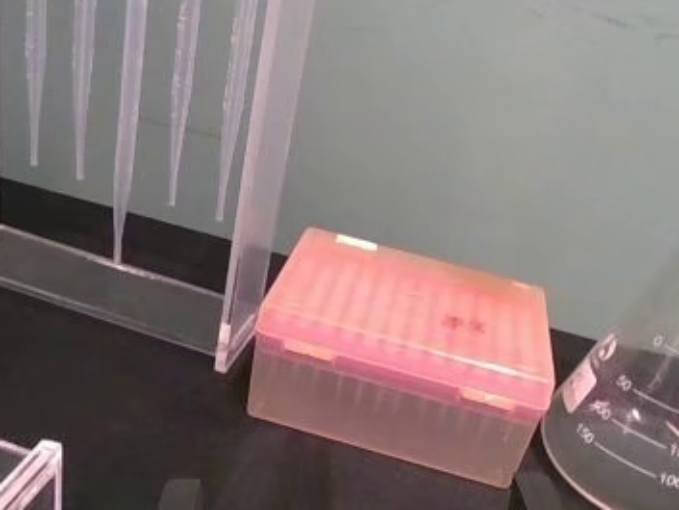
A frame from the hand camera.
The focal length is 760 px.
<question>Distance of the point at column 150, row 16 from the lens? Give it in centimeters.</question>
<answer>70.8 cm</answer>
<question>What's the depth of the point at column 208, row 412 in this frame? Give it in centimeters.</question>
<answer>30.9 cm</answer>
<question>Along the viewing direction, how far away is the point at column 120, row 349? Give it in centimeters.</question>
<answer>33.5 cm</answer>
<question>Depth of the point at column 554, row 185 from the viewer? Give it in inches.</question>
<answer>28.4 in</answer>
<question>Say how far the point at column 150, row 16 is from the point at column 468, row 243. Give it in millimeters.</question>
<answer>377 mm</answer>
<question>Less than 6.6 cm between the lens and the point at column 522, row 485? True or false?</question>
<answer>false</answer>
